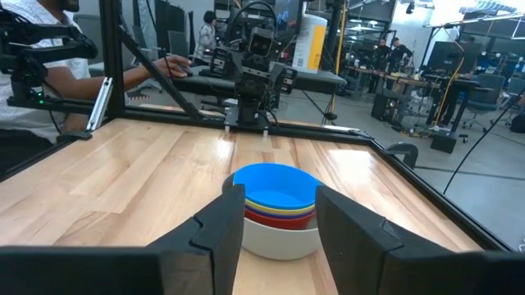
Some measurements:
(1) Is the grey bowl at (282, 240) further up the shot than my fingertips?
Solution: no
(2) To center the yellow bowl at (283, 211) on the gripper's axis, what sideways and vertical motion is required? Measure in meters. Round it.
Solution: right: 0.02 m, then down: 0.12 m
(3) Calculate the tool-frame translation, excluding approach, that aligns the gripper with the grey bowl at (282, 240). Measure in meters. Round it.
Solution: right: 0.01 m, then down: 0.14 m
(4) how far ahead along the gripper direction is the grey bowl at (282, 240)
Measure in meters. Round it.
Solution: 0.14 m
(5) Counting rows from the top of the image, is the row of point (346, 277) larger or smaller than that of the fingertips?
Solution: larger
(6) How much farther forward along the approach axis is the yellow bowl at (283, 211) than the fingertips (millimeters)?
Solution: 170 mm
